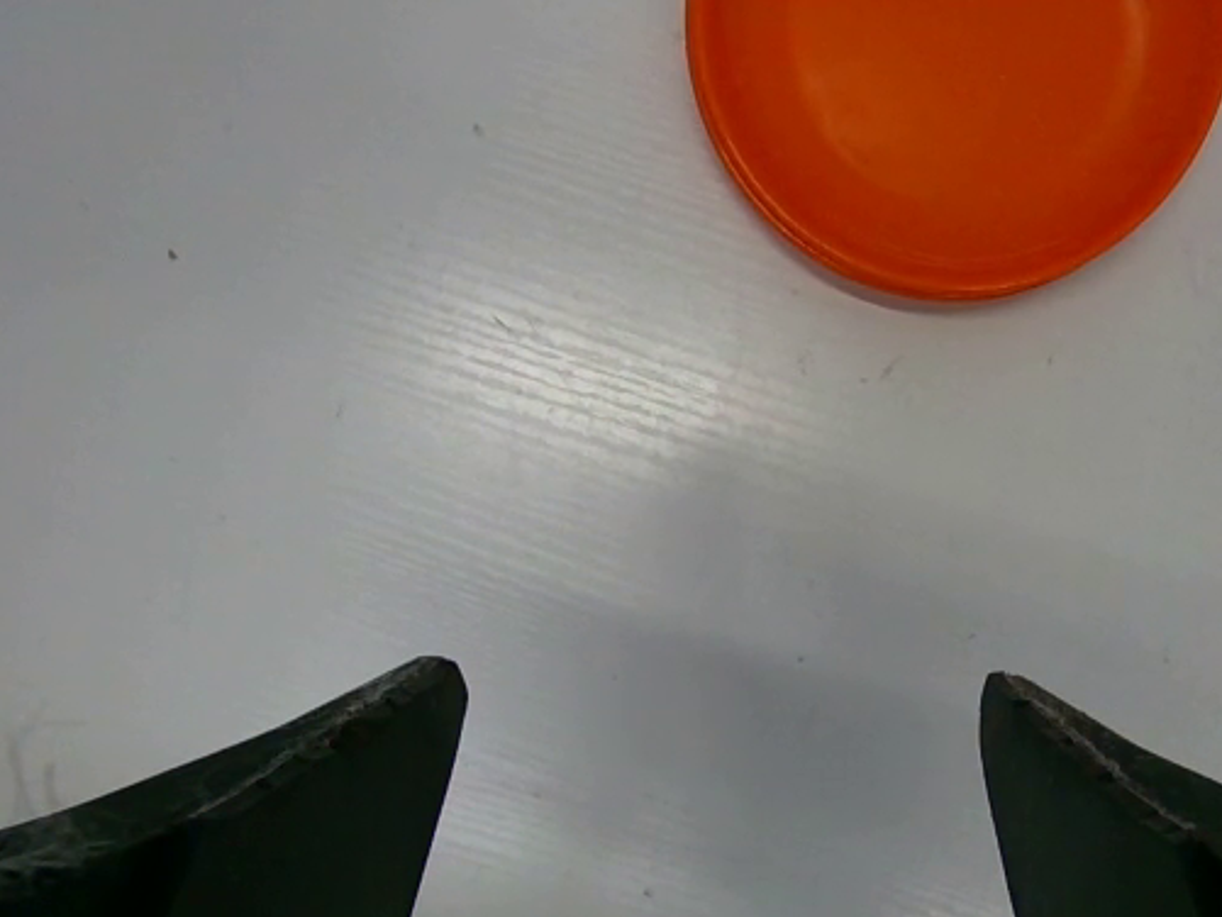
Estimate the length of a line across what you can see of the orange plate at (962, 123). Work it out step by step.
Real size ≈ 14.0 cm
Edge pixels: (713, 145), (1201, 145)
Size in pixels = 1201 - 713 = 488 px
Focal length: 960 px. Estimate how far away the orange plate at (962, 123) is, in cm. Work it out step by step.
Depth = focal length × real size / size in pixels = 960 × 14.0 / 488 = 27.5 cm
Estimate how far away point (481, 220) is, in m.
0.281
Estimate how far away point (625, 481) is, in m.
0.291
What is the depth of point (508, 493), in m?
0.290
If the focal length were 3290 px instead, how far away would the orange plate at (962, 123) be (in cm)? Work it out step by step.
Depth = focal length × real size / size in pixels = 3290 × 14.0 / 488 = 94.4 cm
